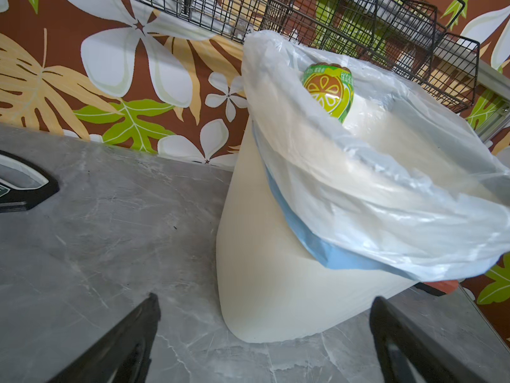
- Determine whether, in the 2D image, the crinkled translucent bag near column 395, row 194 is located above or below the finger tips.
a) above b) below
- a
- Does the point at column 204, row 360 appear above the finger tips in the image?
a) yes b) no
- b
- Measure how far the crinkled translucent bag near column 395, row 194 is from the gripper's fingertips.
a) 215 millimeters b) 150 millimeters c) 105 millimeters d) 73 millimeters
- d
